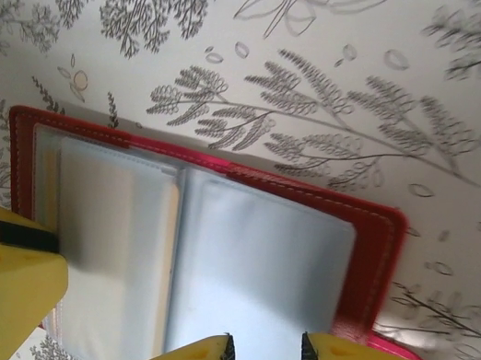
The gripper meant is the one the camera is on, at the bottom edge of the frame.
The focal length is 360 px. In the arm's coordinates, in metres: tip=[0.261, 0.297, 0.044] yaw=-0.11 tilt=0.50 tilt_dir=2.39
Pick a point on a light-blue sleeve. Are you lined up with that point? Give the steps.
Light-blue sleeve: pixel (262, 269)
Going straight down, the gripper lands at: (296, 316)
Gap right in the picture ≈ -0.012 m
Gap up in the picture ≈ 0.014 m
Picture right, in the arm's axes = (cos(yaw), sin(yaw)) = (cos(-0.11), sin(-0.11)) = (0.994, -0.110)
Picture up, in the arm's axes = (-sin(yaw), cos(yaw)) = (0.110, 0.994)
Move = gap right × picture right + gap up × picture up = -0.012 × (0.994, -0.110) + 0.014 × (0.110, 0.994) = (-0.010, 0.015) m
New position = tip + move = (0.261, 0.297) + (-0.010, 0.015) = (0.251, 0.312) m
Distance to move = √((-0.010)² + 0.015²) = 0.018 m
Lined up (within 0.02 m)? 0.018 < 0.02, so yes
